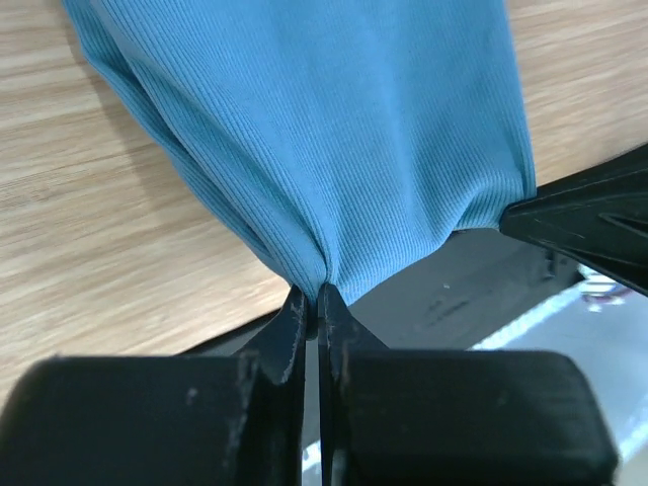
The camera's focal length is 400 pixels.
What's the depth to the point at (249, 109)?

Depth: 13.5 cm.

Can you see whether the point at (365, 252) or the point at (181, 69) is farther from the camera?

The point at (365, 252) is deeper.

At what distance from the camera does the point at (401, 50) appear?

Close to 16.9 cm.

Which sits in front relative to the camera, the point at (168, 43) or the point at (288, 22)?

The point at (168, 43), it seems.

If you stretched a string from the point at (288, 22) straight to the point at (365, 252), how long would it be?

About 9.2 cm apart.

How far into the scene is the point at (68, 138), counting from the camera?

Maybe 14.5 cm.

